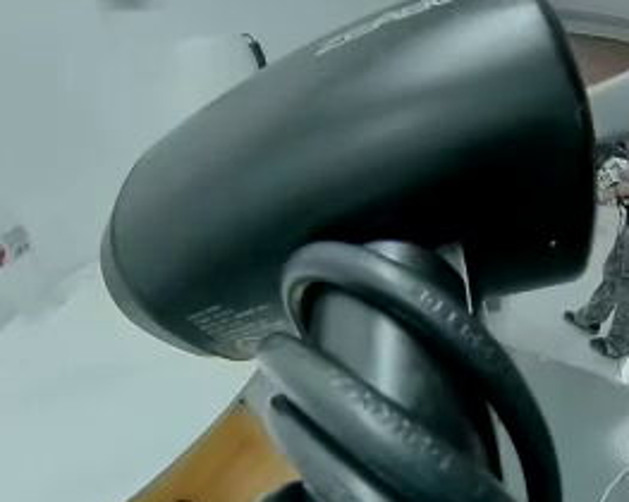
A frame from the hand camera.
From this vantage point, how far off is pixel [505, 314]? 198 centimeters.
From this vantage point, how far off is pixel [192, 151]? 11 centimeters.
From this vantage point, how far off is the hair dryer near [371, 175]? 8 centimeters.
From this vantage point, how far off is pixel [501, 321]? 193 centimeters.
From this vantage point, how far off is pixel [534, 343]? 172 centimeters.
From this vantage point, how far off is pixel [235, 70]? 74 centimeters.
